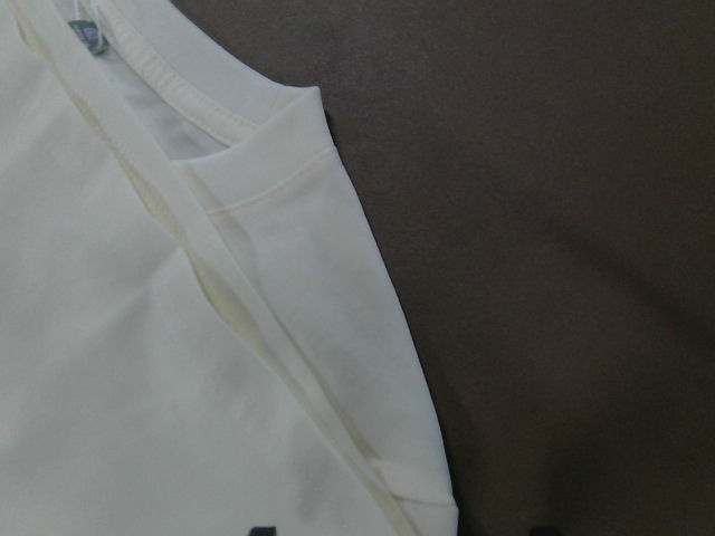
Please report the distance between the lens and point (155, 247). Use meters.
Maybe 0.180 m.

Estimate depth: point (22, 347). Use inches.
Approximately 7.3 in.

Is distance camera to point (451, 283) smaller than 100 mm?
no

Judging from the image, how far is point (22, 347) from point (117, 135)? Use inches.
It's about 3.3 in.

